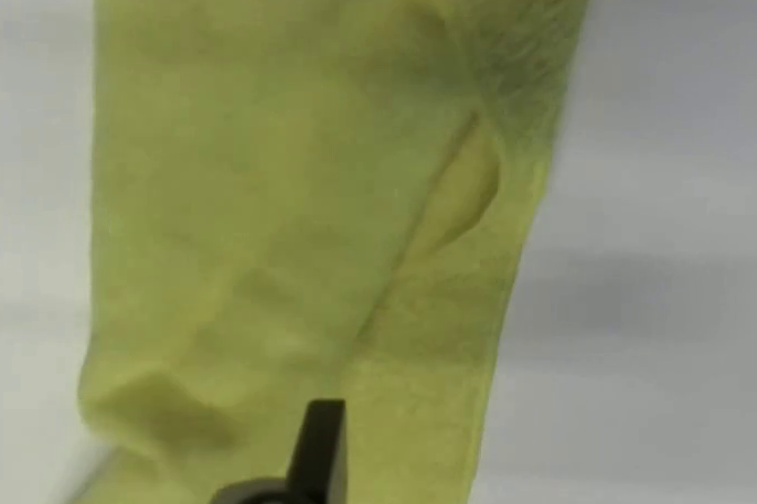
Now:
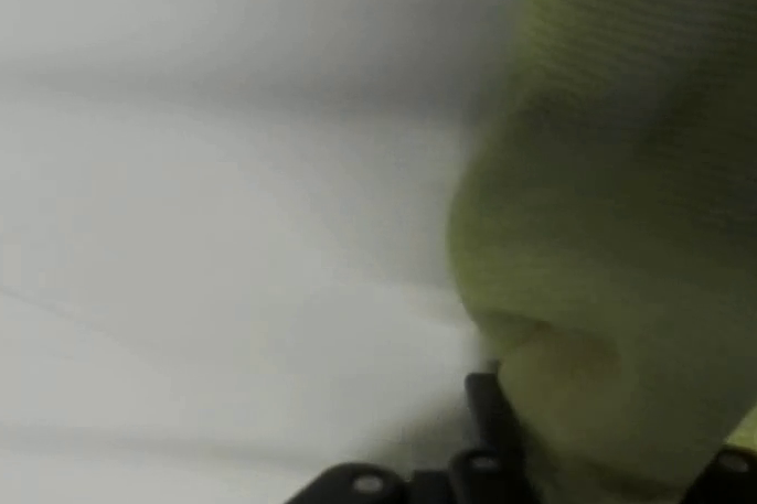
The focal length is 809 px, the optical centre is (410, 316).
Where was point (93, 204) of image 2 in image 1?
out of view
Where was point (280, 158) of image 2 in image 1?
out of view
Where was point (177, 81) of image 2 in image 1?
out of view
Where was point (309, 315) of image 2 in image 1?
out of view
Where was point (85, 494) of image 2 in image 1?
out of view
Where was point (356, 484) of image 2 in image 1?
on the gripper
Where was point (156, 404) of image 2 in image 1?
out of view
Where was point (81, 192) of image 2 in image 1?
out of view
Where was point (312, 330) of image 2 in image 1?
out of view
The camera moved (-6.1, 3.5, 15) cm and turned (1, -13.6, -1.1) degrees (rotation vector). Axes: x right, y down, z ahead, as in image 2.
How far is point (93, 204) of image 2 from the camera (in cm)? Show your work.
Same point in image 1: out of view, so can't triangulate
Depth ~ 17.6 cm
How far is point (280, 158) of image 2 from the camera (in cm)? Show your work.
Same point in image 1: out of view, so can't triangulate
Depth ~ 16.2 cm
